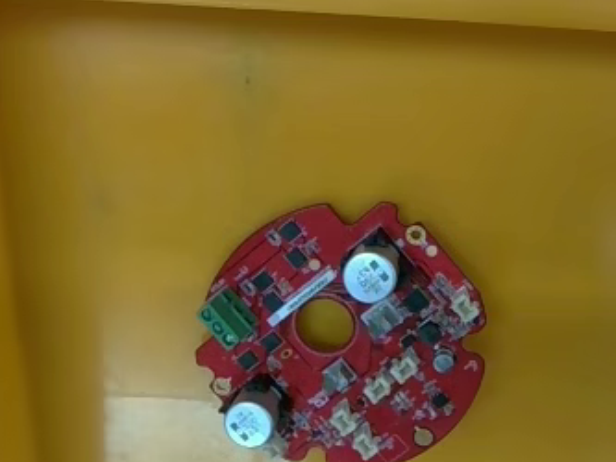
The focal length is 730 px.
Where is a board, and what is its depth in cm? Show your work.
Position in the image: (341, 337)
Endpoints: (209, 337), (467, 337)
Size in pixels = 467 - 209 = 258 px
Real size ≈ 8.3 cm
Depth = focal length × real size / size in pixels = 730 × 8.3 / 258 = 23.5 cm
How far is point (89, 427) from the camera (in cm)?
25.7
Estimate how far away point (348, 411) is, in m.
0.24
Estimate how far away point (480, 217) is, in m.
0.23
